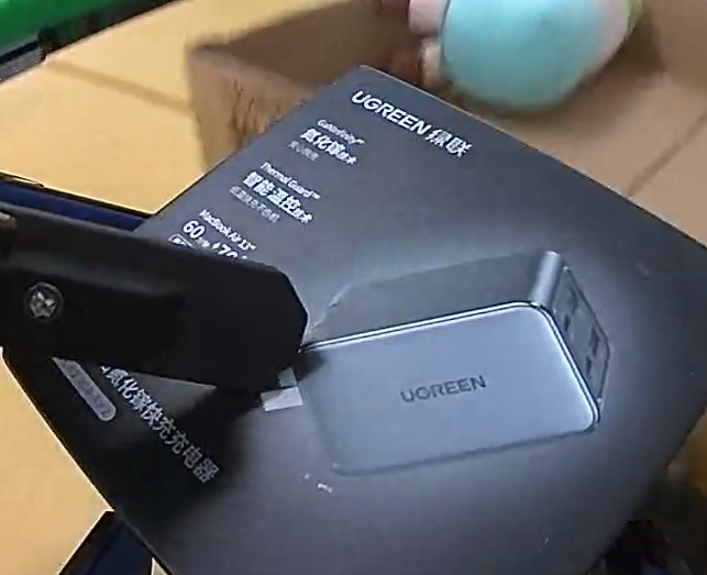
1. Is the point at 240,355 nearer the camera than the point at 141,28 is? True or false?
true
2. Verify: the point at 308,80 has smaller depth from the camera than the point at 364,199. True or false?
false
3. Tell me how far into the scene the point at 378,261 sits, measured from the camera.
12.7 centimeters
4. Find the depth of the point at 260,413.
10.9 centimeters
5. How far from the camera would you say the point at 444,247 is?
12.6 centimeters
